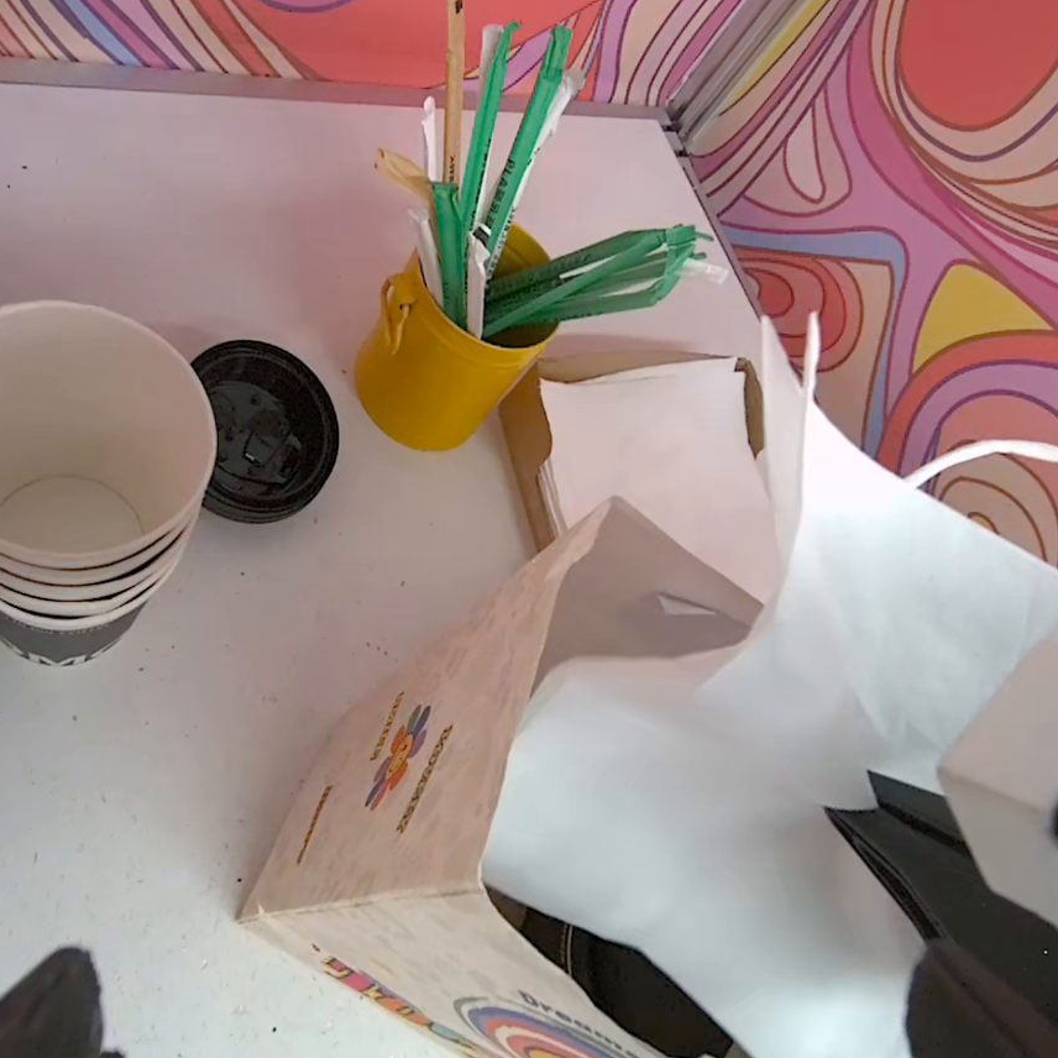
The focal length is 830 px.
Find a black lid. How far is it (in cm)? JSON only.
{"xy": [278, 430], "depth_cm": 47.4}
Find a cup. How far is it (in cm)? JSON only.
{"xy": [435, 378], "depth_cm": 48.6}
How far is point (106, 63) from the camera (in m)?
0.564
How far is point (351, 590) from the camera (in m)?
0.488
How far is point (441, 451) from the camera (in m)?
0.556
